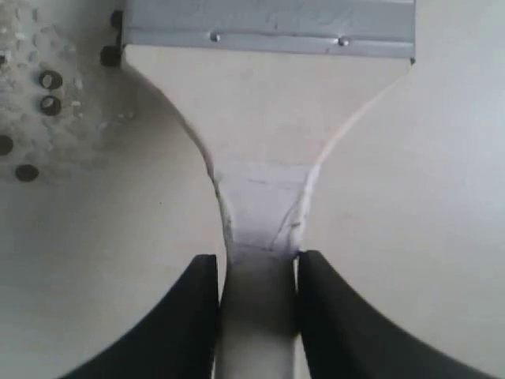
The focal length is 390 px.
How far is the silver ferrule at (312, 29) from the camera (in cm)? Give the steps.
Real span ≈ 7.9 cm
Opposite edges: (124, 29), (414, 29)
Apparent span = 414 - 124 = 290 px
Depth = focal length × real span / apparent span = 390 × 7.9 / 290 = 10.6 cm
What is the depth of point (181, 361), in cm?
6.7
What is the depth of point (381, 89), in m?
0.108
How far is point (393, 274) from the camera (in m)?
0.200
